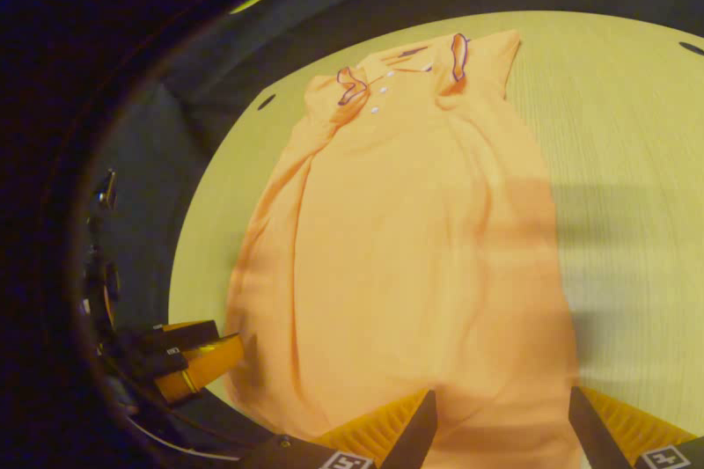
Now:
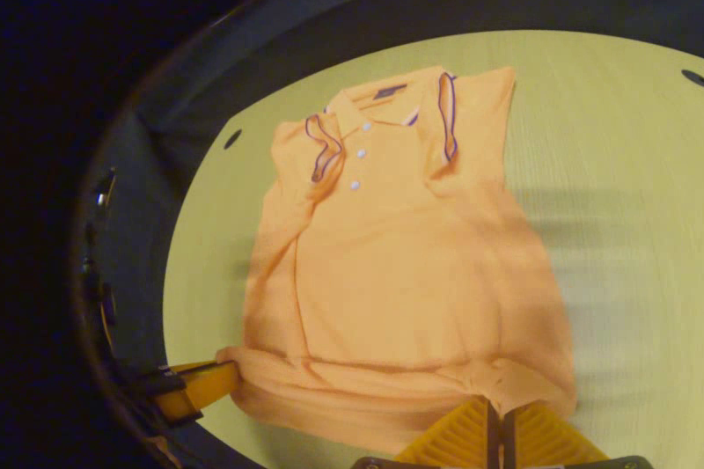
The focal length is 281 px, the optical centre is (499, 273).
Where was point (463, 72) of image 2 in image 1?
[476, 37]
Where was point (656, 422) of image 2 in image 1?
[672, 328]
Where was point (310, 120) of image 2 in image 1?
[341, 73]
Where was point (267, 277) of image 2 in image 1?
[281, 186]
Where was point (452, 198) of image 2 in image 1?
[458, 108]
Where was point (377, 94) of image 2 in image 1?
[401, 54]
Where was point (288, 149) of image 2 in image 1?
[319, 94]
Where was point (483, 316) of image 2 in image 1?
[474, 190]
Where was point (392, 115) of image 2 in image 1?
[412, 65]
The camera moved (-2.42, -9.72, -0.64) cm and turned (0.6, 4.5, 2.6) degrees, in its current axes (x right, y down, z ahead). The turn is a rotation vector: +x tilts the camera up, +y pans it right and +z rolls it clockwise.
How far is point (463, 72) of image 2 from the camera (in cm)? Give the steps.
Same point in image 1: (476, 37)
Lens distortion: too large to triangulate
Depth ≈ 28.5 cm
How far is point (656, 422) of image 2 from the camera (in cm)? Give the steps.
Same point in image 1: (672, 328)
Lens distortion: too large to triangulate
Depth ≈ 16.9 cm
